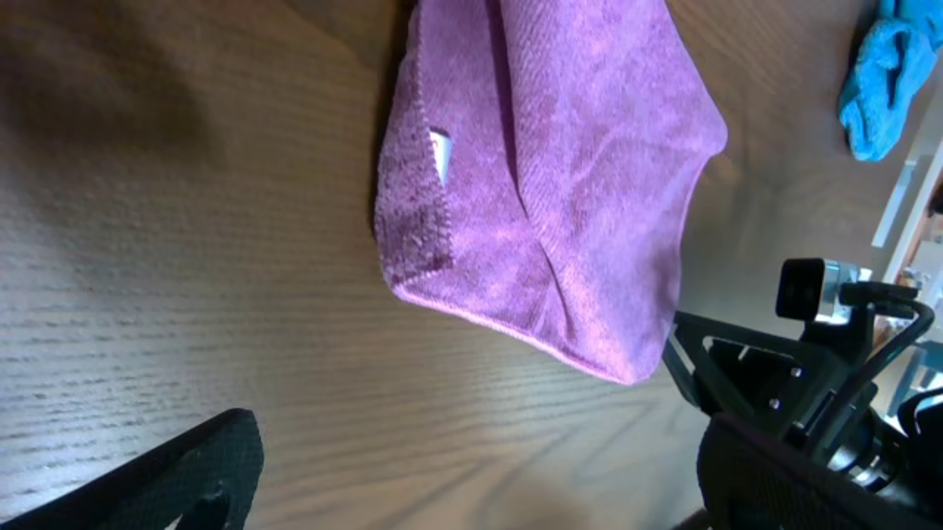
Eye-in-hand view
1. How far to the left or right of where the gripper is pointing is the cloth at column 528, row 248 (millimeters)? Just the number. Positive means right.
26
2. Estimate how much forward motion is left before the fingertips come level with the cloth at column 528, row 248. [millimeters] Just the number.
139
